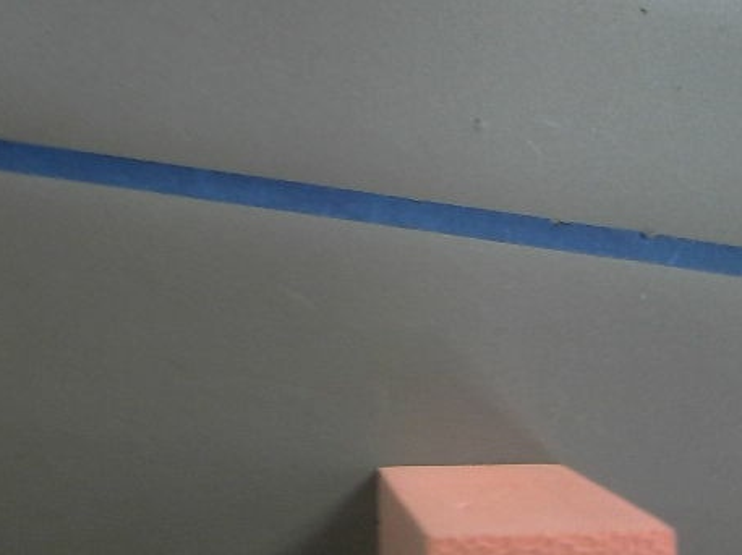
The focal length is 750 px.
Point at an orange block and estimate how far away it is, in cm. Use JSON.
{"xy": [447, 515], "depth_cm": 17.9}
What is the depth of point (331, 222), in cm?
23.1
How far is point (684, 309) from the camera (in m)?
0.24
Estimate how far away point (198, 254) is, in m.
0.23
